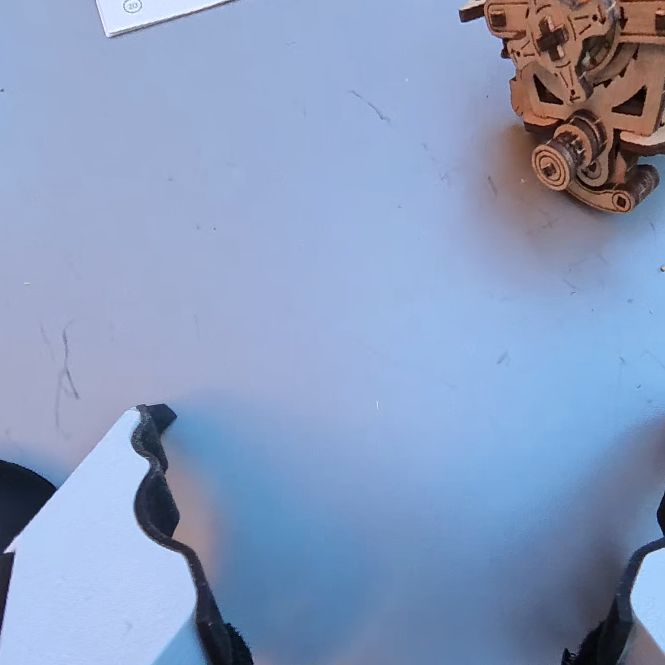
In terms of distance to the camera, between pixel column 118, row 243 and pixel column 356, row 352 the larger belongs to pixel column 118, row 243.
The estimated depth of pixel column 343, row 272 from the camera is 6.2 in.
The Euclidean distance from pixel column 118, row 243 to pixel column 462, row 530 measures 5.6 in.
Along the camera's viewing axis, pixel column 466, row 153 is 6.5 in out.
Ranking pixel column 201, row 283 and pixel column 462, row 530 by depth, the farther comes out as pixel column 201, row 283.
The camera's distance to pixel column 645, row 251 comes out to 5.5 in.
Pixel column 356, row 352 and pixel column 466, row 153 sit about 3.0 in from each other.
